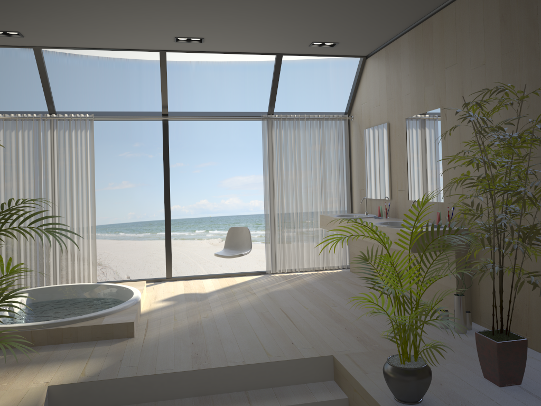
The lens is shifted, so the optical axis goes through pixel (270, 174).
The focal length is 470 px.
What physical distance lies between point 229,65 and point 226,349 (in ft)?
46.0

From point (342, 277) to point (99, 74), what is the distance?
1237cm

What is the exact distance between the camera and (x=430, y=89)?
4436mm

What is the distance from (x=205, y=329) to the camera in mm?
3891

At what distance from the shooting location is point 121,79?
15612 millimetres

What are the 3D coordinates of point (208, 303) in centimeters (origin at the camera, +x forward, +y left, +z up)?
(474, 62, -130)

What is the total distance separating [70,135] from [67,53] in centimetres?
1060

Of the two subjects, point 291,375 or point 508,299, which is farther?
point 508,299

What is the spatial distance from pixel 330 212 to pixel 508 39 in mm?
3361

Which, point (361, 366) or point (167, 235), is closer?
point (361, 366)

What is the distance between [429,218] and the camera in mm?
4510

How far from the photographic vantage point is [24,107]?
46.1 feet

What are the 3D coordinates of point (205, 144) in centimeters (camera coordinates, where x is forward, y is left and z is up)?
(1626, 225, 107)

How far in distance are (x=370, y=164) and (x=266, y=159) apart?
1338 mm

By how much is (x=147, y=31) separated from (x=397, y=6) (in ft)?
7.98

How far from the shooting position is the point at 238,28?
184 inches

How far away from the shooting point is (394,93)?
515 centimetres

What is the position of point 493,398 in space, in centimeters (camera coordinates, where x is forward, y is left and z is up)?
(253, -120, -121)

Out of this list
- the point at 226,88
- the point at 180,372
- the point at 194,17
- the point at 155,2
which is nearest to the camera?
the point at 180,372

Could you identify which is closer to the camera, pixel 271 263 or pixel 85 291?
pixel 85 291

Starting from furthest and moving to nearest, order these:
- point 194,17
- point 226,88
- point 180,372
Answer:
1. point 226,88
2. point 194,17
3. point 180,372

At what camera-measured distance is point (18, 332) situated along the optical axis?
3569mm

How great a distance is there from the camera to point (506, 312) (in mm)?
3480
